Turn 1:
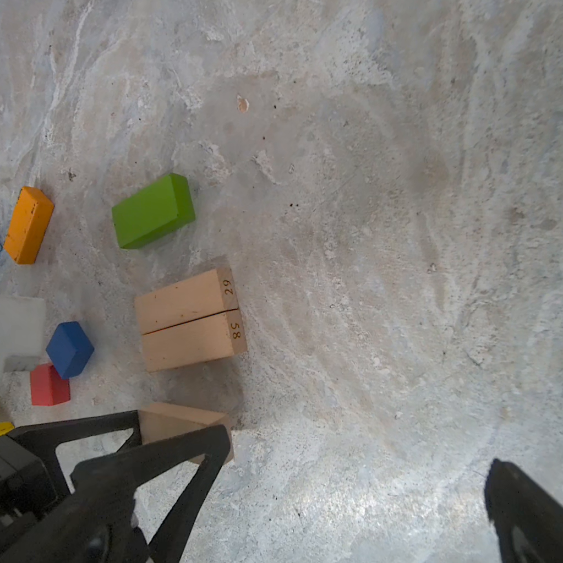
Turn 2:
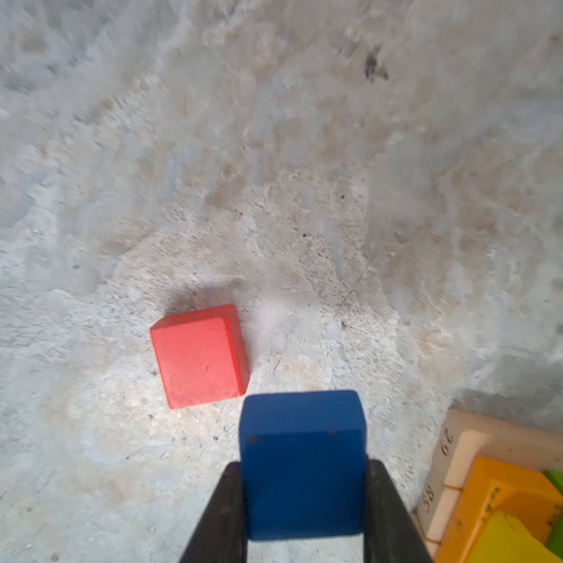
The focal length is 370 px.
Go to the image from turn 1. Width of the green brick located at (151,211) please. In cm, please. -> 3.3
